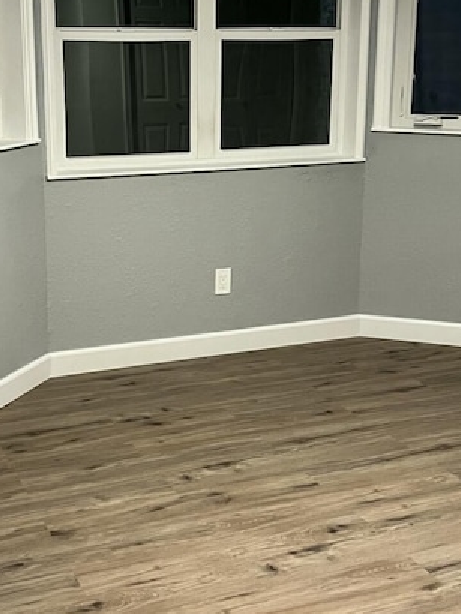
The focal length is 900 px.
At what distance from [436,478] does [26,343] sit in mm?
1750

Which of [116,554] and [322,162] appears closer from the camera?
[116,554]

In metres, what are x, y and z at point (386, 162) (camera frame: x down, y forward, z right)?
(-0.71, 4.40, 0.76)

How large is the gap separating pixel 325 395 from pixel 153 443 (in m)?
0.85

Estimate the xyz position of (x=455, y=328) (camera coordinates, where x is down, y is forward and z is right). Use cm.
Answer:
(9, 451, 110)

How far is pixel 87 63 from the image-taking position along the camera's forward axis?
3.84m

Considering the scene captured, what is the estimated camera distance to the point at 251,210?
424 cm

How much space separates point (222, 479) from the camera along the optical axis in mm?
3225

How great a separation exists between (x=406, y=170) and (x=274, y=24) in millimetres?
952

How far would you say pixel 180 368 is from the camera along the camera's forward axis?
4200mm

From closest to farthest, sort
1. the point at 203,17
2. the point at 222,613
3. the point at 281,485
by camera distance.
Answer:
the point at 222,613 < the point at 281,485 < the point at 203,17

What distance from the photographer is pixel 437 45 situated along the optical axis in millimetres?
4323

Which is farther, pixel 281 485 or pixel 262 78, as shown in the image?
pixel 262 78

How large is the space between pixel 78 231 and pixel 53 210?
148mm

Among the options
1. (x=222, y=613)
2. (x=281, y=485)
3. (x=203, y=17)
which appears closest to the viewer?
(x=222, y=613)

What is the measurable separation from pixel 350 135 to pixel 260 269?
793mm

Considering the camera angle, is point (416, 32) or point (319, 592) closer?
point (319, 592)

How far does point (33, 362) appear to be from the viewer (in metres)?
3.93

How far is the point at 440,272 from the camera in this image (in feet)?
14.6

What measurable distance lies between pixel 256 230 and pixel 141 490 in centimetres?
156

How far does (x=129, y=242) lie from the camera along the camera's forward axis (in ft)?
13.2

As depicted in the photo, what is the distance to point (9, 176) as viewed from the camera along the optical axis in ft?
11.7

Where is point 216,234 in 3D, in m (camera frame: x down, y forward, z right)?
(-0.34, 4.20, -0.06)
